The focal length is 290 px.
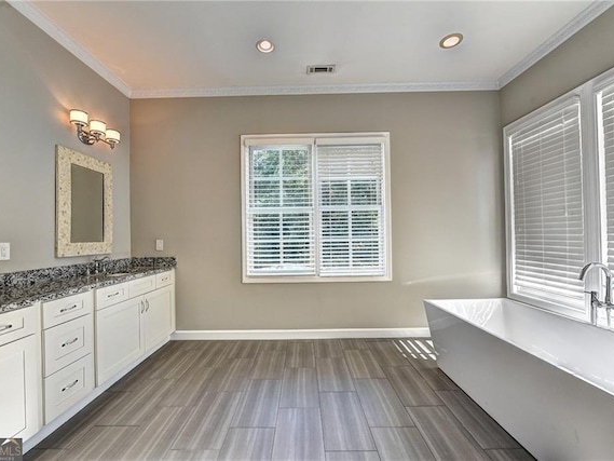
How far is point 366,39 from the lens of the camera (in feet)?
8.75

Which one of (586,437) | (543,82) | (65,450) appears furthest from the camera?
(543,82)

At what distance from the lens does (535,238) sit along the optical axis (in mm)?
3052

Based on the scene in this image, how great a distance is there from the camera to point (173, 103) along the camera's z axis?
11.5ft

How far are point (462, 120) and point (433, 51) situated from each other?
1027 millimetres

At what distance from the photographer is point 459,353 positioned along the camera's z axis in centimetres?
233

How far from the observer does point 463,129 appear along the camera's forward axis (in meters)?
3.56

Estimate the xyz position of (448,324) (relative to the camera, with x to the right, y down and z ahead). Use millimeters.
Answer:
(1168, 779, 2422)

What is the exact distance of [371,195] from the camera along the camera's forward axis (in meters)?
3.54

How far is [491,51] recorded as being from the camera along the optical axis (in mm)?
2925

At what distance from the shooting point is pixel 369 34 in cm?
260

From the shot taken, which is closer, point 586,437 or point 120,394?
point 586,437

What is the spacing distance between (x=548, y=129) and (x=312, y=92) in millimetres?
2454

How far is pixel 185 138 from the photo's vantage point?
138 inches

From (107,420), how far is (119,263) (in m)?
1.70

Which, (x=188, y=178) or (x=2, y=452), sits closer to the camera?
(x=2, y=452)

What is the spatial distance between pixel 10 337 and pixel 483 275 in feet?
13.9

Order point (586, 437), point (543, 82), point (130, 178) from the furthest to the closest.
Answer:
point (130, 178)
point (543, 82)
point (586, 437)

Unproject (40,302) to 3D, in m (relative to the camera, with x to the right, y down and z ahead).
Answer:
(-1.61, 0.44, 1.69)

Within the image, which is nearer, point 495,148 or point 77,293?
point 77,293

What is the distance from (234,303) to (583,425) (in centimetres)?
303

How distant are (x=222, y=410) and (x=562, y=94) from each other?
13.0 ft

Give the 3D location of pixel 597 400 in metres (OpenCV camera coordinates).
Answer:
(1.23, 0.72, 1.26)
